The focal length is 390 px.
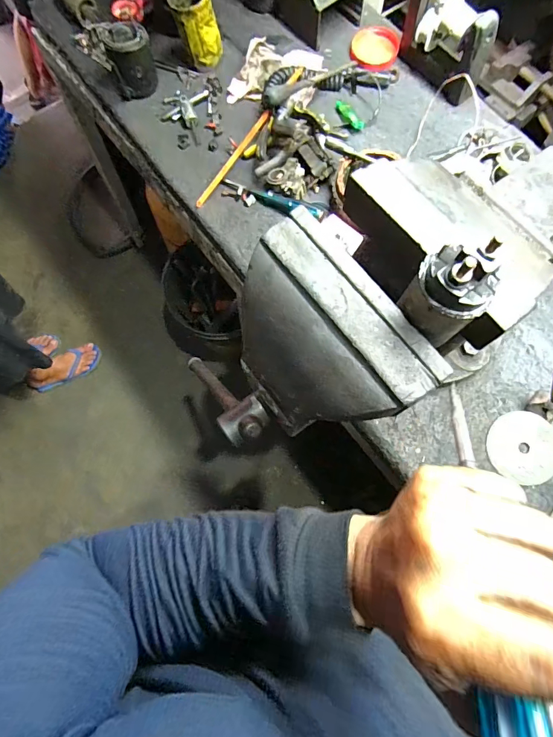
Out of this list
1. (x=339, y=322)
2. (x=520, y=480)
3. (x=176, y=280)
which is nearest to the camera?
(x=339, y=322)

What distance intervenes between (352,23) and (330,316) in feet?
2.46

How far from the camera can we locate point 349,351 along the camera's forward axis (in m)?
0.32

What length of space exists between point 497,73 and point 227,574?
1.10 m

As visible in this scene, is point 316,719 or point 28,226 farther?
point 28,226

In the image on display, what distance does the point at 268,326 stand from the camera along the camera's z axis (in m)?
0.37

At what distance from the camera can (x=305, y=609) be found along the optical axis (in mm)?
231

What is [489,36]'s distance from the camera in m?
0.59

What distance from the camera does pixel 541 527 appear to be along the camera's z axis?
0.17m

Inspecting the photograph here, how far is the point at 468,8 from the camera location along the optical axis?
1.976ft

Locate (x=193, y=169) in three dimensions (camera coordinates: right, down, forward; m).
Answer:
(-0.147, -0.354, 0.695)

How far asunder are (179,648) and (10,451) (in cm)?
115.3

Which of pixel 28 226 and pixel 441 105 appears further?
pixel 28 226

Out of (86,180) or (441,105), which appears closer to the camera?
(441,105)

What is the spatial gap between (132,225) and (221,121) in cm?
80.2

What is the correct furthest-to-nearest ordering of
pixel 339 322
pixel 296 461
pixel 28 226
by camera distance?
1. pixel 28 226
2. pixel 296 461
3. pixel 339 322

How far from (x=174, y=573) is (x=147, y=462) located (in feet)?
3.73

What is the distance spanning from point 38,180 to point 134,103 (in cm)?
103.7

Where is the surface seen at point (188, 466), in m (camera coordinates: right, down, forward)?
(-0.295, 0.329, 1.316)

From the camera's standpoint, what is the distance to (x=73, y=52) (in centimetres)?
76.3

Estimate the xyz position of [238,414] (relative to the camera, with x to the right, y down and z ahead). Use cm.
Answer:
(-4.4, 5.3, 45.3)

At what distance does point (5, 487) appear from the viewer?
1131mm

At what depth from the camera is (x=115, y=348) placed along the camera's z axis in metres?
1.36
